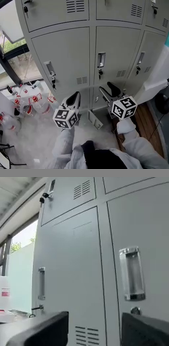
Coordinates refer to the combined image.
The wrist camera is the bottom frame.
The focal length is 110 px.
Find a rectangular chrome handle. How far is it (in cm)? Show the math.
Position in the image: (131, 274)
Opposite edges: (128, 247), (135, 300)
Span in the image = sqrt((135 - 128)^2 + (300 - 247)^2) = 53 px
True span: about 10.9 cm
Distance = focal length * true span / span in the image = 110 * 10.9 / 53 = 22.6 cm
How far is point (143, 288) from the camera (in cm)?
20.0
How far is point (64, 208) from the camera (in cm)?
36.6
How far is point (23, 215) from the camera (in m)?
1.930
